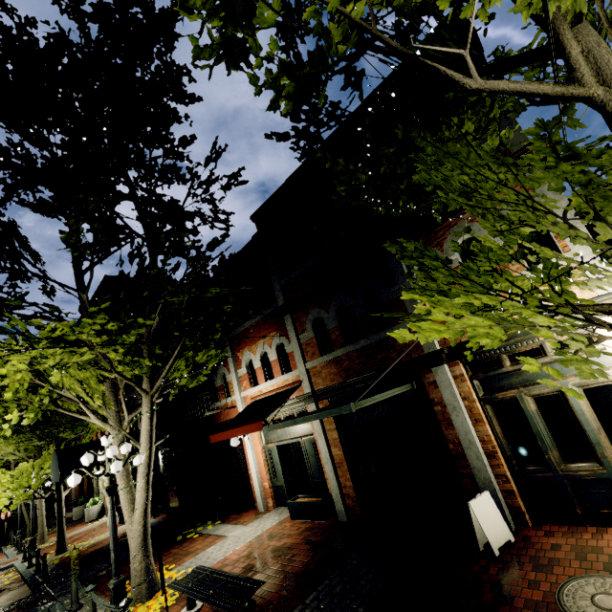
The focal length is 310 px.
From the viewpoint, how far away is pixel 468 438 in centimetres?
607

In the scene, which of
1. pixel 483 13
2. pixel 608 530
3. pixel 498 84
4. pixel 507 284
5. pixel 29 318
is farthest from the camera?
pixel 29 318

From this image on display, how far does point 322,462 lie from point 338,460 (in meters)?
1.14

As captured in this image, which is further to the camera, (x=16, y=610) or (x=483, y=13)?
(x=16, y=610)

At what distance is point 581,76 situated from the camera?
2252 millimetres

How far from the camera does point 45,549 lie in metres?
15.5

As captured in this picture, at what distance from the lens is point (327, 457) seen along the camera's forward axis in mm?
8570

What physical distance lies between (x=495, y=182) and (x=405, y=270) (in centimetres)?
478

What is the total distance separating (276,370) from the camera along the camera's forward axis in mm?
11023

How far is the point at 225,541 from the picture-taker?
29.9 ft

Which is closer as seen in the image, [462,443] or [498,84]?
[498,84]

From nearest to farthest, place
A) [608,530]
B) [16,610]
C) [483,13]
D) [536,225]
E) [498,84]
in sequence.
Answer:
[483,13]
[498,84]
[536,225]
[608,530]
[16,610]

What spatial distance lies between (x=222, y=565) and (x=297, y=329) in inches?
251

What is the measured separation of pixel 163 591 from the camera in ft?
11.9

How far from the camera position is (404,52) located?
2143 mm

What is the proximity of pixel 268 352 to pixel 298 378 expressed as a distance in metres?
1.74

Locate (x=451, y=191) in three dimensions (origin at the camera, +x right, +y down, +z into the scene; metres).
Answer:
(1.43, -1.12, 3.01)

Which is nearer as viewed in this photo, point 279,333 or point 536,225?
point 536,225

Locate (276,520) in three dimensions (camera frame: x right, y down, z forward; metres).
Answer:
(-0.92, 6.74, 9.60)

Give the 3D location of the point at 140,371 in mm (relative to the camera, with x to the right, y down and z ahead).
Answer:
(-3990, 1575, 7359)

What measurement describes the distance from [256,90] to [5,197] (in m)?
11.2

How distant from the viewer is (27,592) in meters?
10.3

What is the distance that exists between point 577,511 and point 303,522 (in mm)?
6588
